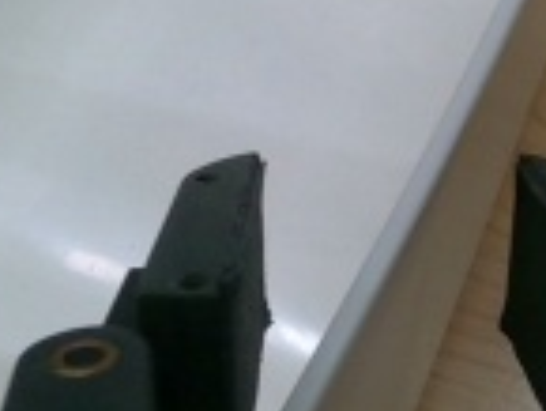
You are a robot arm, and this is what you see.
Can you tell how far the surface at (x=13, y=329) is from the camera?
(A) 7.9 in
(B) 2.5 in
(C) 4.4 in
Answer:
(A)
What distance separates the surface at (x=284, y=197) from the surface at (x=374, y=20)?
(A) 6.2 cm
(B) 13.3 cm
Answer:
(A)
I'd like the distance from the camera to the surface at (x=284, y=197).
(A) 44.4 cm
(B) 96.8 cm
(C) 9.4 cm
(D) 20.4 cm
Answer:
(D)
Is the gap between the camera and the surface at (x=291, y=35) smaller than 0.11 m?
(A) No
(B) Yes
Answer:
(A)
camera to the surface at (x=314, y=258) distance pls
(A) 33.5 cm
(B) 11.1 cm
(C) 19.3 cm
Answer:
(C)
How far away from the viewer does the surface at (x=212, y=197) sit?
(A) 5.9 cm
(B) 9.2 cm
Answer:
(B)
